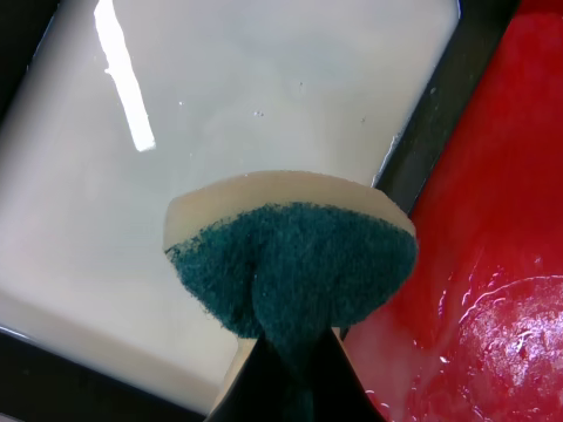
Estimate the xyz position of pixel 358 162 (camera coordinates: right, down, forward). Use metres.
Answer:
(0.039, -0.025, 0.192)

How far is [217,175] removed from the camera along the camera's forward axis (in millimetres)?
189

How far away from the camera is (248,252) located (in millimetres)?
80

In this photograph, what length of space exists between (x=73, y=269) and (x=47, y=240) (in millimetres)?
18

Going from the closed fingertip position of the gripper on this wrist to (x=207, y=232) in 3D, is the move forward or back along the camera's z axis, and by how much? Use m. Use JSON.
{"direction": "back", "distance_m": 0.018}

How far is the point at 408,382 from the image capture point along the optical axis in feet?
0.679

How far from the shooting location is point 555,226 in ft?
0.665

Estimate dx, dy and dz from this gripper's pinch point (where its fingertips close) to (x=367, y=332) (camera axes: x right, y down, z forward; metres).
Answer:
(0.043, 0.031, 0.108)

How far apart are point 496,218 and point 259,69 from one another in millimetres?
148

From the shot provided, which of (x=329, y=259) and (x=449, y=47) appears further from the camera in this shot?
(x=449, y=47)

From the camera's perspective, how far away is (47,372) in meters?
0.182

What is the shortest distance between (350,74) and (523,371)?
193mm

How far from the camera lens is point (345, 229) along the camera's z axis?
81 millimetres

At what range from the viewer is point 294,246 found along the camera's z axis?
0.260 feet

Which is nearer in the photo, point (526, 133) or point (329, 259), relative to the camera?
point (329, 259)

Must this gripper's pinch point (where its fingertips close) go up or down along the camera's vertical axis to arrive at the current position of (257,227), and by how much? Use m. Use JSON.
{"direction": "up", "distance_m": 0.031}

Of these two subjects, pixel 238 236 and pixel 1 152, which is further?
pixel 1 152

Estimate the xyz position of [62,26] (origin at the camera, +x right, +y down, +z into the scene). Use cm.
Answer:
(-10.1, -8.5, 17.9)

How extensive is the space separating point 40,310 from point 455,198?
0.715ft

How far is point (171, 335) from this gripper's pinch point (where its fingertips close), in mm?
120

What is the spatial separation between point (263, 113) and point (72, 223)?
0.350 ft

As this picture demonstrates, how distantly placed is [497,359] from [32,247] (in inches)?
9.93

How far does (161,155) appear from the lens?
0.187 m

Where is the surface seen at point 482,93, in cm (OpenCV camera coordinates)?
(10.6, -6.2, 19.4)

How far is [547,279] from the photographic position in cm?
20.5
